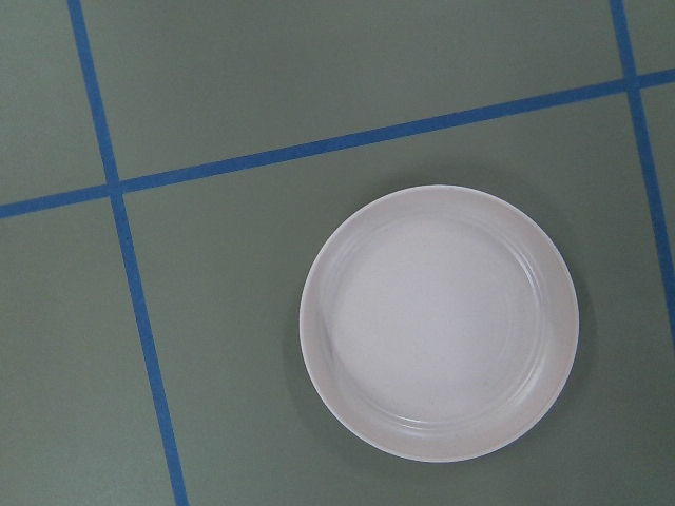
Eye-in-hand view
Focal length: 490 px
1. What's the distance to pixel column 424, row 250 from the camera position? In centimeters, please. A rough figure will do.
It's about 37 centimeters away.
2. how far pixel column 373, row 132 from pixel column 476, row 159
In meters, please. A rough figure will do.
Looks like 0.08 meters.
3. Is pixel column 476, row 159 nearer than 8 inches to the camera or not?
Nope
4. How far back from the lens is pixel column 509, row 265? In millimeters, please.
Approximately 369 millimeters.
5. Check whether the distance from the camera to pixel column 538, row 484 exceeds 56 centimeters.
Nope
